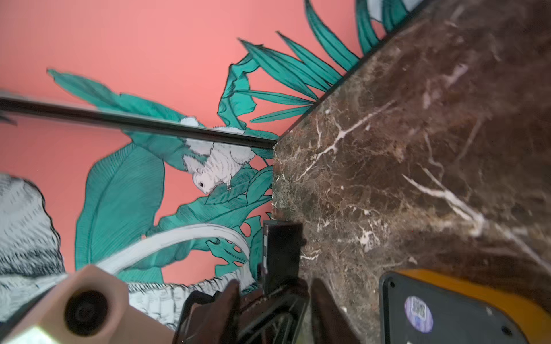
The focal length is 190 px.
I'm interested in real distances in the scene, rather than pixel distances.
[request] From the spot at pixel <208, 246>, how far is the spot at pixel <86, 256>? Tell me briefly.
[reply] 30.4 cm
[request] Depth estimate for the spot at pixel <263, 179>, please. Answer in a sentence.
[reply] That's 70.0 cm.
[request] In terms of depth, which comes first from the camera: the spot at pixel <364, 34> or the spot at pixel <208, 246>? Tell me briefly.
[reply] Should be the spot at pixel <364, 34>.
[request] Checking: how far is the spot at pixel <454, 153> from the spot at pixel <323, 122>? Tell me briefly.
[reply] Approximately 23.3 cm.
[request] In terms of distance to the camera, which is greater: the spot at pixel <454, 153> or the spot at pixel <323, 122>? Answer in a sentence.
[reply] I'd go with the spot at pixel <323, 122>.
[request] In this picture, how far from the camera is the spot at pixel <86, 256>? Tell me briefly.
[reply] 50.3 cm or so.
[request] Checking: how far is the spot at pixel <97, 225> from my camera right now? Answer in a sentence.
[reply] That's 52.0 cm.
